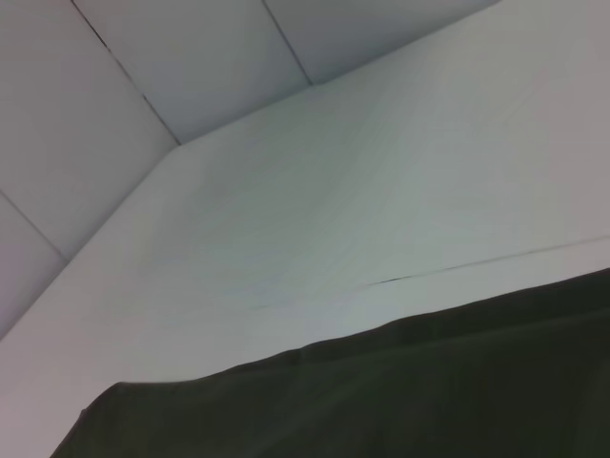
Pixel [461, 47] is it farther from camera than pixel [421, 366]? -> Yes.
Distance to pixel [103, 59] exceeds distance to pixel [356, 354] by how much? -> 760mm.
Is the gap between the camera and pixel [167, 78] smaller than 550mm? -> No.
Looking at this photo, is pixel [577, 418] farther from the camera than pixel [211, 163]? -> No.
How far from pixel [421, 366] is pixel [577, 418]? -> 102mm.
